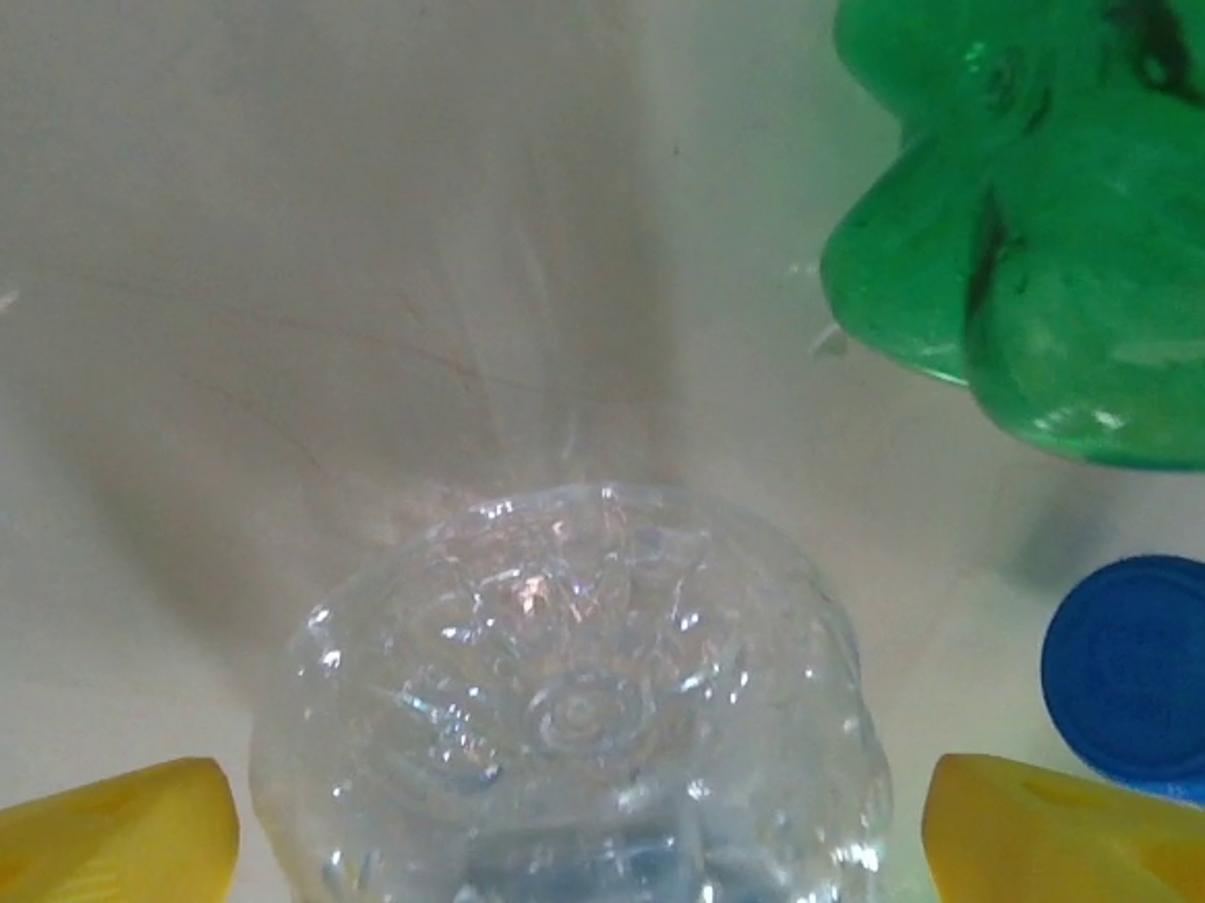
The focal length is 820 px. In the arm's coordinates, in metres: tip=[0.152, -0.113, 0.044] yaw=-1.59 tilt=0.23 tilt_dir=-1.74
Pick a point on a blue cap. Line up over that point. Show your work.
Blue cap: pixel (1135, 636)
Where the gripper would land: (548, 703)
Error right in the image ≈ 0.078 m
Error up in the image ≈ 0.006 m
Image right, in the arm's axes = (cos(yaw), sin(yaw)) = (cos(-1.59), sin(-1.59)) = (-0.019, -1.000)
Image up, in the arm's axes = (-sin(yaw), cos(yaw)) = (1.000, -0.019)
Move = error right * image right + error up * image up = 0.078 * (-0.019, -1.000) + 0.006 * (1.000, -0.019) = (0.005, -0.078) m
Goal = tip + move = (0.152, -0.113) + (0.005, -0.078) = (0.157, -0.191) m
Distance to move = sqrt(0.005^2 + (-0.078)^2) = 0.078 m
Lined up already (within 0.02 m)? 0.078 >= 0.02, so no
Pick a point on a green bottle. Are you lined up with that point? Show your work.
Green bottle: pixel (1034, 257)
Where the gripper would land: (548, 703)
Error right in the image ≈ 0.033 m
Error up in the image ≈ 0.062 m
Image right, in the arm's axes = (cos(yaw), sin(yaw)) = (cos(-1.59), sin(-1.59)) = (-0.019, -1.000)
Image up, in the arm's axes = (-sin(yaw), cos(yaw)) = (1.000, -0.019)
Move = error right * image right + error up * image up = 0.033 * (-0.019, -1.000) + 0.062 * (1.000, -0.019) = (0.061, -0.034) m
Goal = tip + move = (0.152, -0.113) + (0.061, -0.034) = (0.213, -0.147) m
Distance to move = sqrt(0.061^2 + (-0.034)^2) = 0.070 m
Lined up (within 0.02 m)? 0.070 >= 0.02, so no
